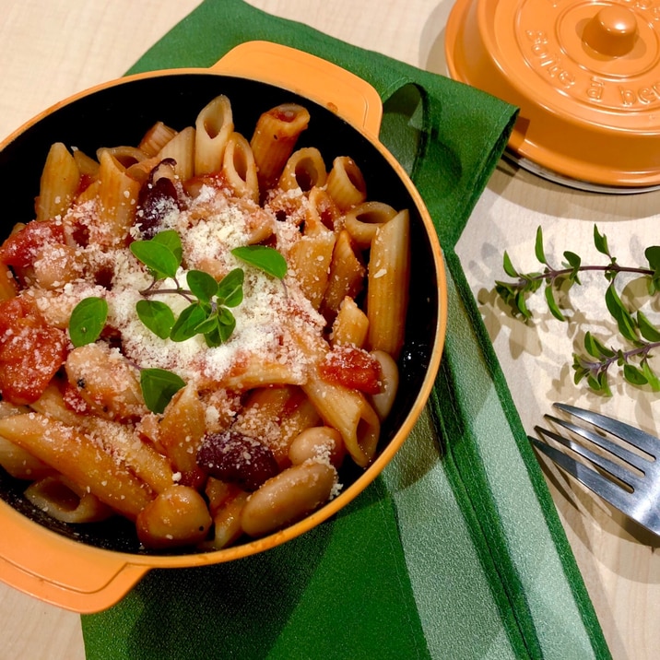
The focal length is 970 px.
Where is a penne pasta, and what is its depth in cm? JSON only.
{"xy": [389, 285], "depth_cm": 33.1}
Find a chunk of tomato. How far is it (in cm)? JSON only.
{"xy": [352, 369], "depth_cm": 31.9}
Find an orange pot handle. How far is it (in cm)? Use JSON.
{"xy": [307, 80], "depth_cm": 35.7}
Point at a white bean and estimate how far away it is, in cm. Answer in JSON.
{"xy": [288, 497], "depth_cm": 29.5}
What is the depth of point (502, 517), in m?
0.355
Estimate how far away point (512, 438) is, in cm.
36.5
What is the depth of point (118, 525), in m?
0.314
